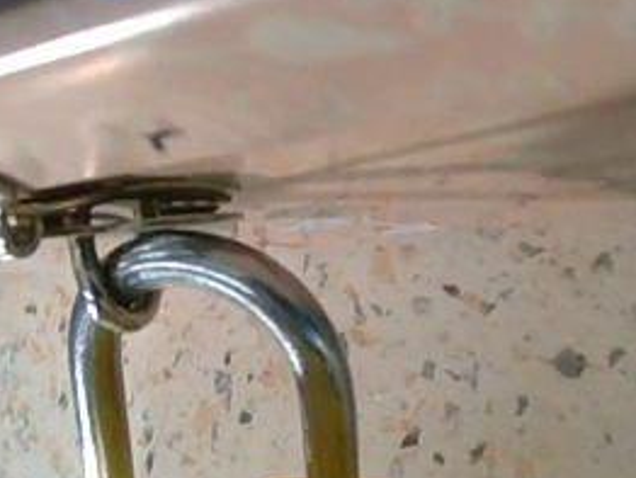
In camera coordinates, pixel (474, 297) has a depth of 0.12 meters.
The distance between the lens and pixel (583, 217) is 0.11 meters.
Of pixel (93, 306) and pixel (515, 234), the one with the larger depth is pixel (515, 234).
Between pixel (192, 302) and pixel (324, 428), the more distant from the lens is pixel (192, 302).
